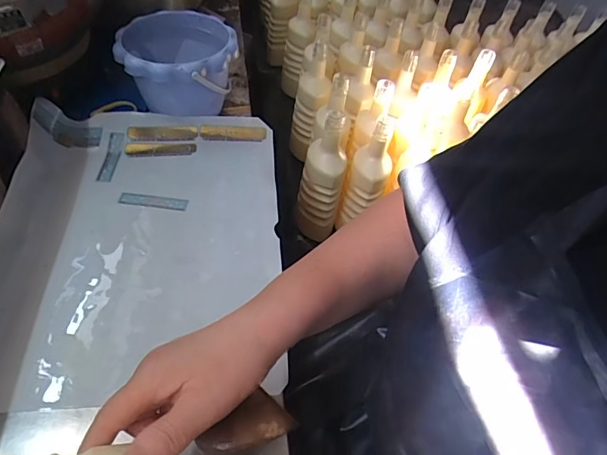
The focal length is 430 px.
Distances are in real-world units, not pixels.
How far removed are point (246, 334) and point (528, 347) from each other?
0.531ft

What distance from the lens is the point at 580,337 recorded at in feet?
0.683

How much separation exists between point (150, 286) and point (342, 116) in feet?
1.230

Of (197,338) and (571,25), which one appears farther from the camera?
(571,25)

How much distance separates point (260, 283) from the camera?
0.464 metres

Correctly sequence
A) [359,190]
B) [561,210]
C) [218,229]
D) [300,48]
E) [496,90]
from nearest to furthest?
[561,210] < [218,229] < [359,190] < [496,90] < [300,48]

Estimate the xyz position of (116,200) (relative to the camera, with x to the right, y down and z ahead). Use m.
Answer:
(-0.228, -0.032, 0.524)

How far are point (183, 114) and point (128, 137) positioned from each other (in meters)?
0.080

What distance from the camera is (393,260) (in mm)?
357

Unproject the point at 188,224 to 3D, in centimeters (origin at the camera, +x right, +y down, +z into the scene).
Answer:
(-13.6, -0.3, 51.0)

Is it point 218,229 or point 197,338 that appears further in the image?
point 218,229

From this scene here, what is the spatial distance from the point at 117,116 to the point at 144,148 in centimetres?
5.8

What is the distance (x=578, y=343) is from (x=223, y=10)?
2.785 feet

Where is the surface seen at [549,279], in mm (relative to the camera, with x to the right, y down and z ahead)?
(124, 26, 217)

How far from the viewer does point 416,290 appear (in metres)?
0.300

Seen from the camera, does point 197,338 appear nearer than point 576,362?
No

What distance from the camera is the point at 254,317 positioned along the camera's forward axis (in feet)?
0.938

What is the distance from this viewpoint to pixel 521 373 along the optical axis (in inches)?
8.74

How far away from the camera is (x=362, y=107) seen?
0.859 meters

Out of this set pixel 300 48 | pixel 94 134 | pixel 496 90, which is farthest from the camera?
pixel 300 48

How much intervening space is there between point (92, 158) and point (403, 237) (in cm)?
42.5

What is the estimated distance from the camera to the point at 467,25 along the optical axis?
95.6 cm

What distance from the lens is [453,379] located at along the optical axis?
243 mm
